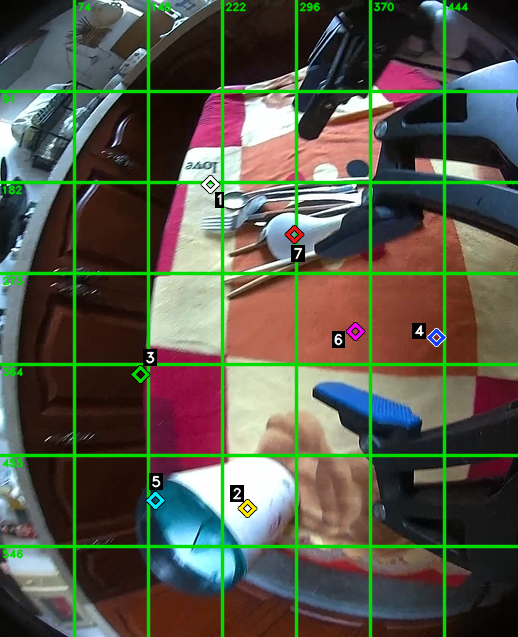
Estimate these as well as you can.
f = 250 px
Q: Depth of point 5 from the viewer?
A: 0.171 meters.
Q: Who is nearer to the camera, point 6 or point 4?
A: Point 4.
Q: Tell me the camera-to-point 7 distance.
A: 0.236 meters.
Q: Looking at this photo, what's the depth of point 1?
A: 0.333 meters.
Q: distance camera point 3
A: 0.671 meters.
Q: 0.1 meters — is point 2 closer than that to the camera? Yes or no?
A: No.
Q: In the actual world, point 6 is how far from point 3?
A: 0.660 meters.
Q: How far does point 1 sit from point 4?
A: 0.359 meters.
